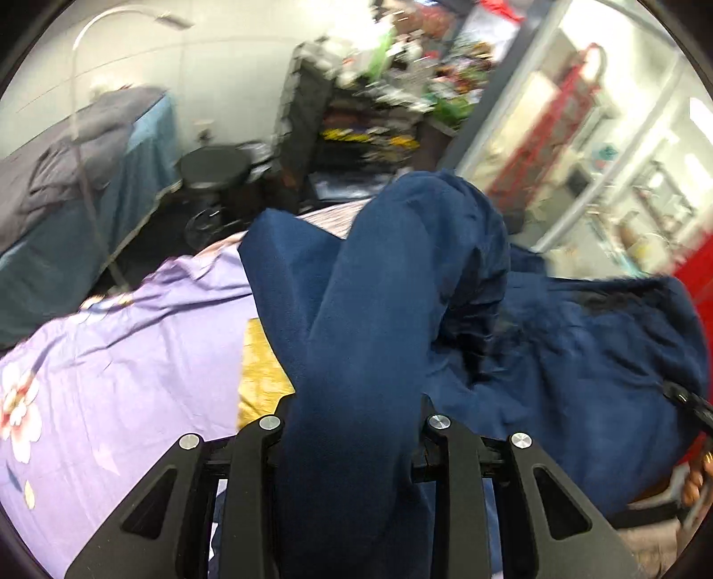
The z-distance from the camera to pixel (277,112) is 39.0in.
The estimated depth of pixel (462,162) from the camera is 64.3in.
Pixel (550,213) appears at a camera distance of 83.4in.
